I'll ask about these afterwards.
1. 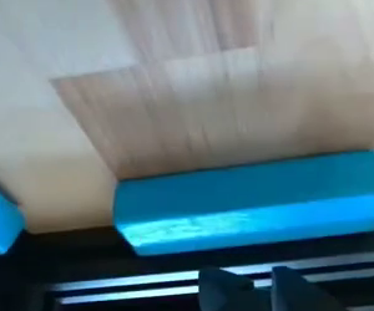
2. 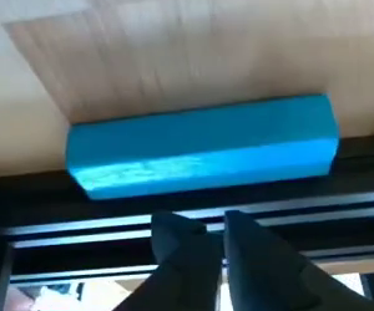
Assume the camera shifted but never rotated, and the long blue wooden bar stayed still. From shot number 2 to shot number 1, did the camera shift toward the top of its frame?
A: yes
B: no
A: yes

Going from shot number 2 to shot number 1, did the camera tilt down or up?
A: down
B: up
B: up

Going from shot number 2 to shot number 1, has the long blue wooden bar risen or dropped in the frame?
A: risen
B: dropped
B: dropped

